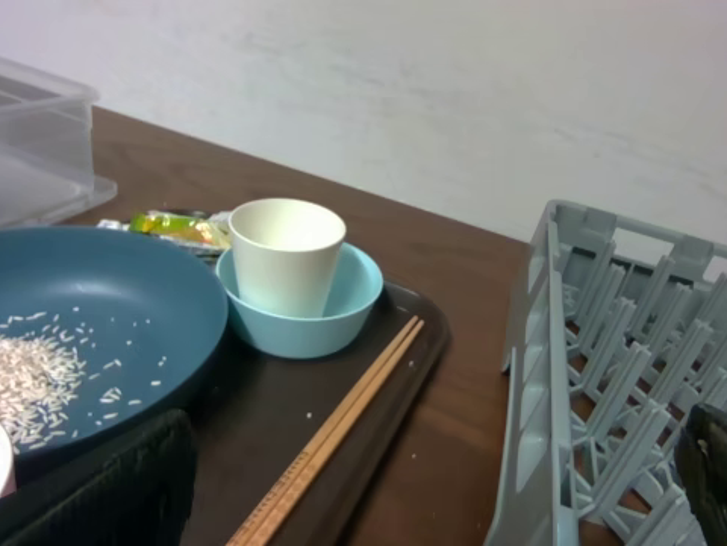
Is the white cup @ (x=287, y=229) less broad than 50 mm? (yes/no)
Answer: no
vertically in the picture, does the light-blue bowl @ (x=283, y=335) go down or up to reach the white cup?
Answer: up
